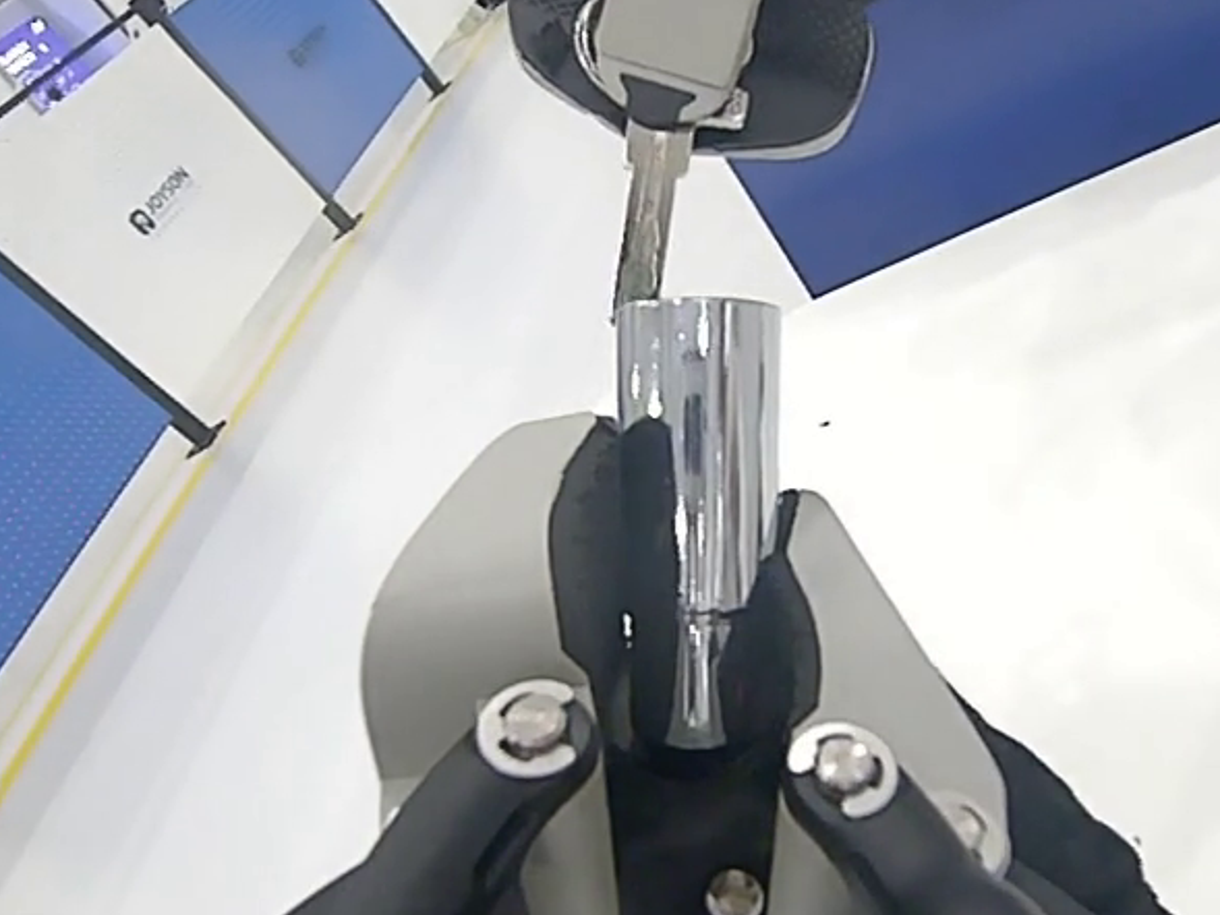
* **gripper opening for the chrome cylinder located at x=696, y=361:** 1.7cm
